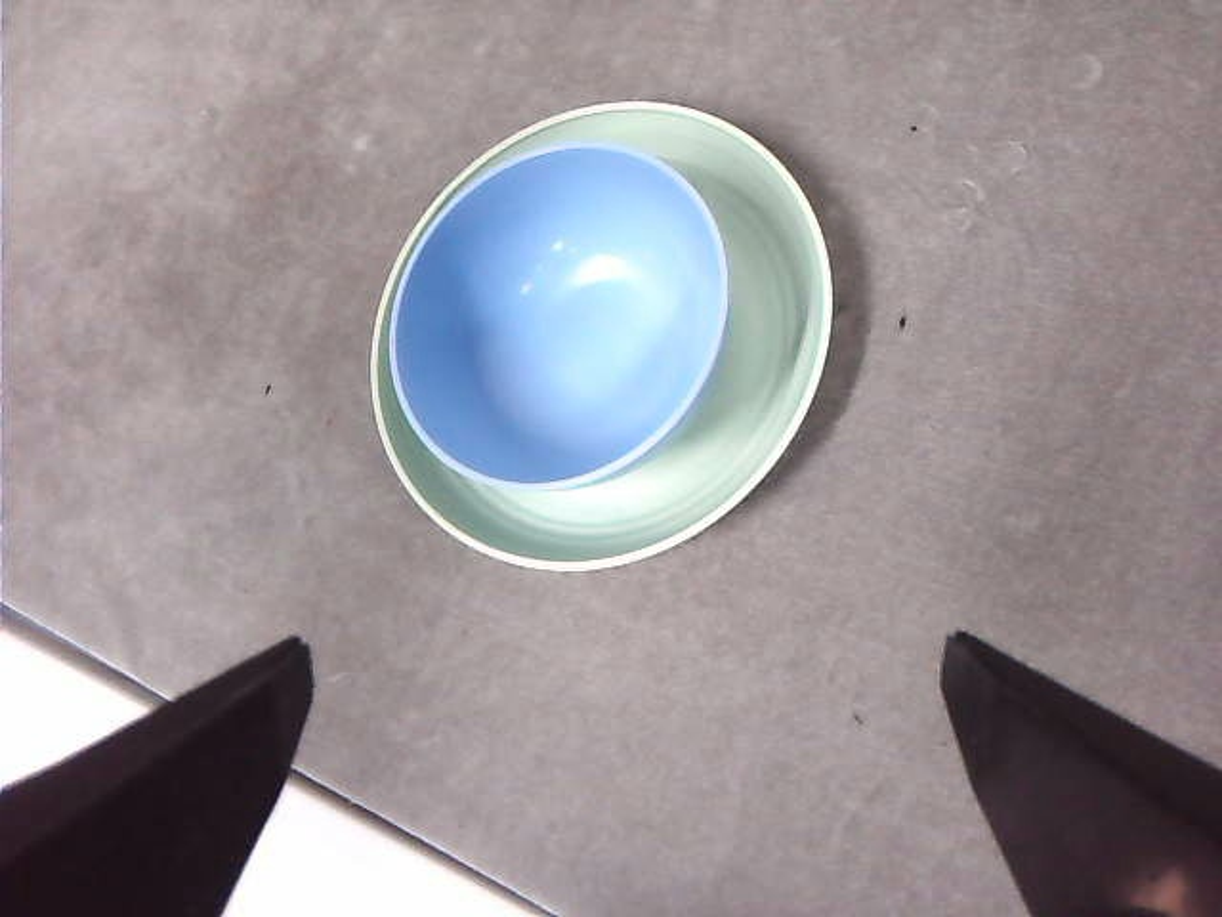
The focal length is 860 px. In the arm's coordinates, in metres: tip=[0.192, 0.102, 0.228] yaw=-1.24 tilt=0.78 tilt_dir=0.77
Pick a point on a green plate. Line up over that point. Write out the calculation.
Green plate: at (608, 524)
Going straight down, the gripper lands at: (849, 711)
Error right in the picture: about -0.089 m
Error up in the picture: about 0.072 m
Picture right, in the arm's axes = (cos(yaw), sin(yaw)) = (cos(-1.24), sin(-1.24)) = (0.325, -0.946)
Picture up, in the arm's axes = (-sin(yaw), cos(yaw)) = (0.946, 0.325)
Move = error right * picture right + error up * picture up = -0.089 * (0.325, -0.946) + 0.072 * (0.946, 0.325) = (0.039, 0.108) m
Target = tip + move = (0.192, 0.102) + (0.039, 0.108) = (0.231, 0.210) m
Distance to move = sqrt(0.039^2 + 0.108^2) = 0.115 m
Lined up before the move (within 0.02 m)? 0.115 >= 0.02, so no
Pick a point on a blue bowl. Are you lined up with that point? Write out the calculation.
Blue bowl: at (558, 314)
Going straight down, the gripper lands at: (849, 711)
Error right in the picture: about -0.112 m
Error up in the picture: about 0.167 m
Picture right, in the arm's axes = (cos(yaw), sin(yaw)) = (cos(-1.24), sin(-1.24)) = (0.325, -0.946)
Picture up, in the arm's axes = (-sin(yaw), cos(yaw)) = (0.946, 0.325)
Move = error right * picture right + error up * picture up = -0.112 * (0.325, -0.946) + 0.167 * (0.946, 0.325) = (0.122, 0.160) m
Target = tip + move = (0.192, 0.102) + (0.122, 0.160) = (0.314, 0.262) m
Distance to move = sqrt(0.122^2 + 0.160^2) = 0.201 m
Lined up (within 0.02 m)? 0.201 >= 0.02, so no
